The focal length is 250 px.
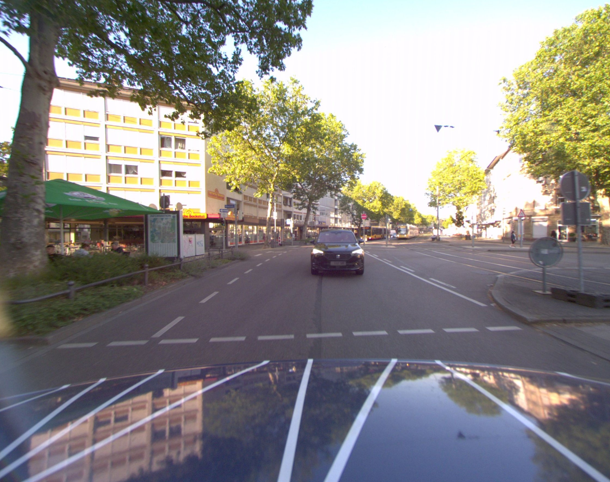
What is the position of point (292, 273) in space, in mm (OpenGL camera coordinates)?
(-470, -1294, -9871)

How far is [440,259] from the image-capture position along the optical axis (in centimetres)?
1480

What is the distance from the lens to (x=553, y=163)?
70.7ft

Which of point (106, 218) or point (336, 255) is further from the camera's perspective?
point (106, 218)

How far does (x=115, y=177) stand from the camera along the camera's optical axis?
22915mm

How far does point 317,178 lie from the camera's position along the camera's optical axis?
38.2 m

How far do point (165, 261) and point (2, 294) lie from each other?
379cm

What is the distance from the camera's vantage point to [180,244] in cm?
1001

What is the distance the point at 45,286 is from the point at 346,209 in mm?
66874

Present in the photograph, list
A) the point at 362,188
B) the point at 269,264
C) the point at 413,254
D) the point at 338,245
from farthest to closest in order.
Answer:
the point at 362,188, the point at 413,254, the point at 269,264, the point at 338,245

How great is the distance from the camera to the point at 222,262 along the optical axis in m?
12.1

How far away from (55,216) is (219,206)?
68.4ft

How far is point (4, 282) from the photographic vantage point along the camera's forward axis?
5170mm

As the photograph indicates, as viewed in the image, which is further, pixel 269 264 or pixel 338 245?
pixel 269 264

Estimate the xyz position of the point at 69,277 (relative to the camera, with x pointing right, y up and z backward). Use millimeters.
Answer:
(-4990, -762, -5406)

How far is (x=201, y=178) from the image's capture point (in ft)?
83.4

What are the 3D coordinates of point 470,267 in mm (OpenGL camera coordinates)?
(7593, -1231, -11240)

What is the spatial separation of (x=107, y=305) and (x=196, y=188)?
2226 centimetres

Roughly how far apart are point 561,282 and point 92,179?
31422mm

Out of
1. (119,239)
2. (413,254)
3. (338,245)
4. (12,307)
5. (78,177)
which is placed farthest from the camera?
(119,239)

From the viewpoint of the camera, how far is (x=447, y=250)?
21384mm

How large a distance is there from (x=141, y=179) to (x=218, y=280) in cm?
2056

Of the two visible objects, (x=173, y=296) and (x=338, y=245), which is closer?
(x=173, y=296)
